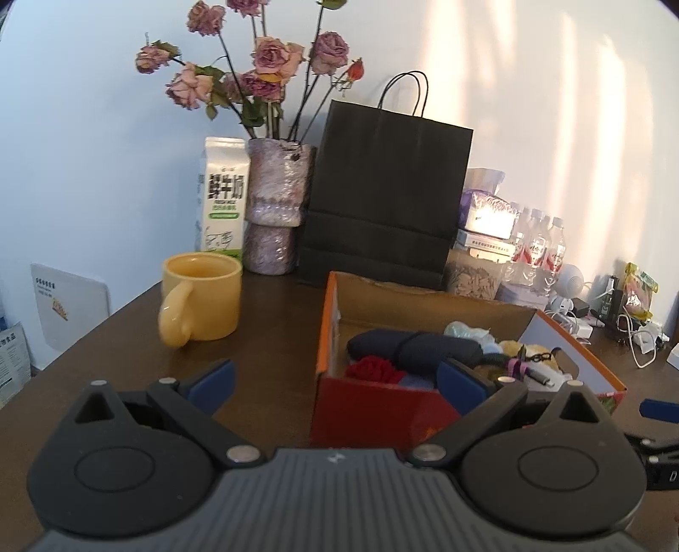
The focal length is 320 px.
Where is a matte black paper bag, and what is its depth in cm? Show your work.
Position in the image: (387, 183)
Opposite edges: (311, 189), (457, 217)
Size in pixels = √((457 − 311)² + (217 − 189)²) = 149 px
Real size ≈ 25.8 cm
Depth = focal length × real size ÷ size in pixels = 320 × 25.8 ÷ 149 = 55.4 cm
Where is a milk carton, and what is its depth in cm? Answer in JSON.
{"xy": [223, 179], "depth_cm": 46.5}
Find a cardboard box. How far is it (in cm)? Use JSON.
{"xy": [354, 412], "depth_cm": 21.5}
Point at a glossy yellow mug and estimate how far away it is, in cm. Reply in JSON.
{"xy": [201, 284], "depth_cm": 31.2}
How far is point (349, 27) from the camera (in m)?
0.51
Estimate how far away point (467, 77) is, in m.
0.54
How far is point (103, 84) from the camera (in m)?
0.54
